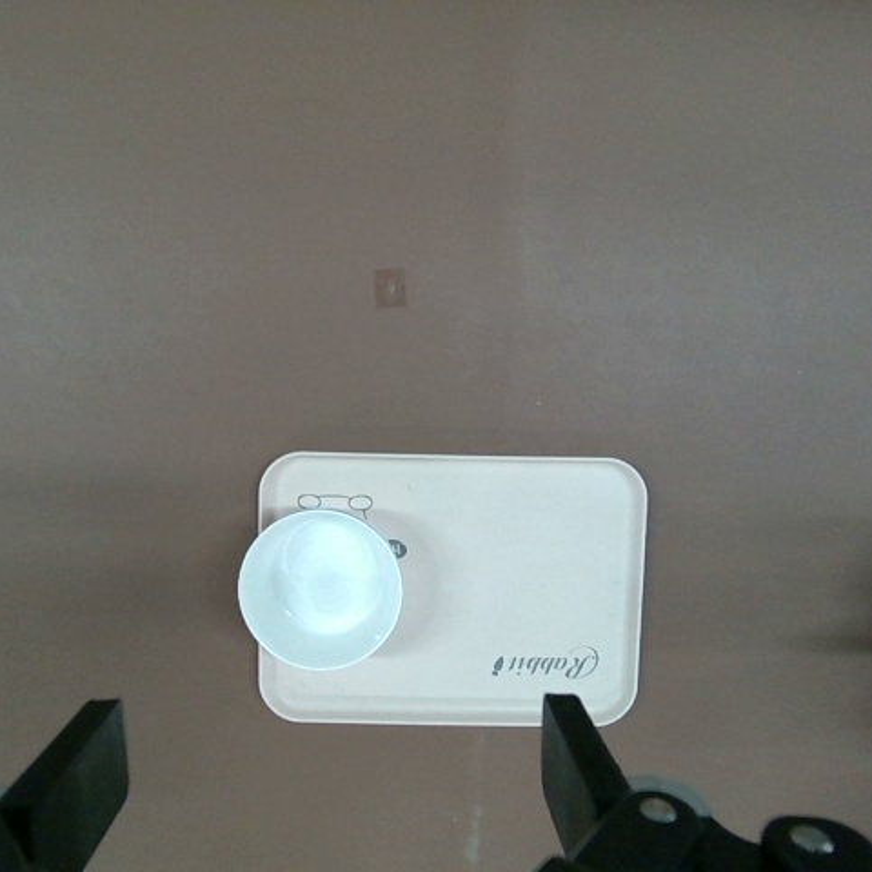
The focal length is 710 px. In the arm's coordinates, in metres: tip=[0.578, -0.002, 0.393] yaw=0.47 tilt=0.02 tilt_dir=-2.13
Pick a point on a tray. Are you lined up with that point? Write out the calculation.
Tray: pixel (540, 544)
Going straight down, the gripper lands at: (377, 473)
Gap right in the image ≈ 0.129 m
Gap up in the image ≈ -0.060 m
Image right, in the arm's axes = (cos(yaw), sin(yaw)) = (cos(0.47), sin(0.47)) = (0.892, 0.453)
Image up, in the arm's axes = (-sin(yaw), cos(yaw)) = (-0.453, 0.892)
Move = gap right · image right + gap up · image up = 0.129 · (0.892, 0.453) + (-0.060) · (-0.453, 0.892) = (0.142, 0.005) m
Goal = tip + move = (0.578, -0.002) + (0.142, 0.005) = (0.720, 0.003) m
Length of the move = √(0.142² + 0.005²) = 0.142 m
Lined up (within 0.02 m)? 0.142 ≥ 0.02, so no
